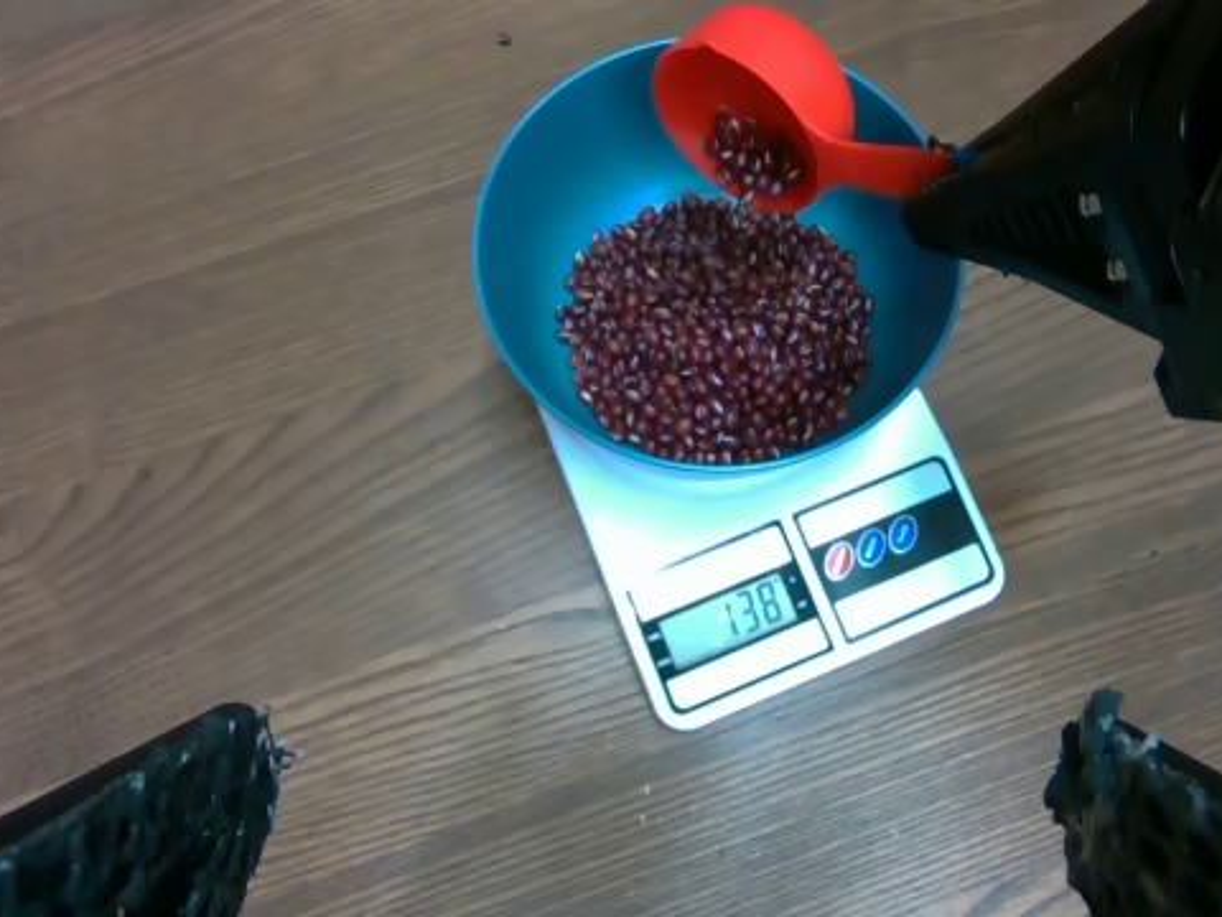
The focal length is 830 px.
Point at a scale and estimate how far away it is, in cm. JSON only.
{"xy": [785, 569], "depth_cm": 33.2}
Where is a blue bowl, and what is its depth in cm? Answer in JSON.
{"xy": [586, 164], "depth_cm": 32.4}
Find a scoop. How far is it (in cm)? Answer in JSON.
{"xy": [752, 64], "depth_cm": 22.8}
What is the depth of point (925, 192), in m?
0.22
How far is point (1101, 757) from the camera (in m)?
0.09
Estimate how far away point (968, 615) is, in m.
0.35
